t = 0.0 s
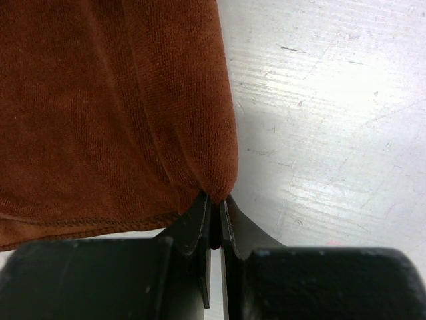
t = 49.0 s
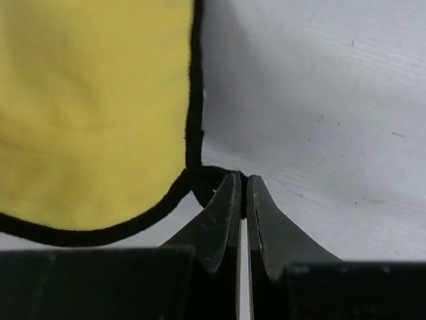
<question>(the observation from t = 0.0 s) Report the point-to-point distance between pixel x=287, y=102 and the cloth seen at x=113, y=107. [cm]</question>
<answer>In the real scene, pixel x=287, y=102 and the cloth seen at x=113, y=107 are separated by 9.8 cm, point to point.</answer>
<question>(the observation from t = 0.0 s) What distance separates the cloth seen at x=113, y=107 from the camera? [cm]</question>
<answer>The distance between the lens and the cloth seen at x=113, y=107 is 14.8 cm.</answer>
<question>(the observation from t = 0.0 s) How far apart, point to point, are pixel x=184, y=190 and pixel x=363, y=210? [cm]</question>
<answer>The estimated distance from pixel x=363, y=210 to pixel x=184, y=190 is 10.5 cm.</answer>
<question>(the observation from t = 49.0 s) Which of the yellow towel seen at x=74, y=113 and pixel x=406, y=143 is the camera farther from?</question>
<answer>Depth comparison of the yellow towel seen at x=74, y=113 and pixel x=406, y=143: the farther is the yellow towel seen at x=74, y=113.</answer>
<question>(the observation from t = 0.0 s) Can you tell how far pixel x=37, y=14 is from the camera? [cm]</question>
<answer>As far as I can tell, pixel x=37, y=14 is 14.5 cm from the camera.</answer>
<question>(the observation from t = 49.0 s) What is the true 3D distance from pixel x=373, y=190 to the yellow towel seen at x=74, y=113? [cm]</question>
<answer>The vector from pixel x=373, y=190 to the yellow towel seen at x=74, y=113 has a length of 25.5 cm.</answer>
